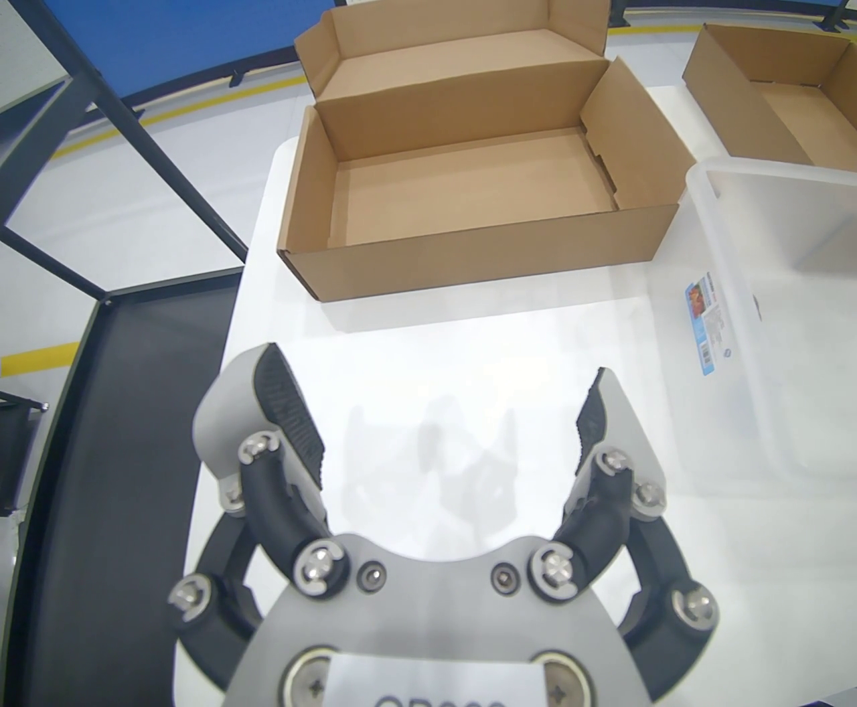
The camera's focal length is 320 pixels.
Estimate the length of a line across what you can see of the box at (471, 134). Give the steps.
Real size ≈ 31.2 cm
Edges: (296, 157), (660, 111)
Apparent size = √((660 - 296)² + (157 - 111)²) = 367 px
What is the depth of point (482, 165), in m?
0.34
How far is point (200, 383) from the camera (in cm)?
47.0
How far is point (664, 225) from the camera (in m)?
0.23
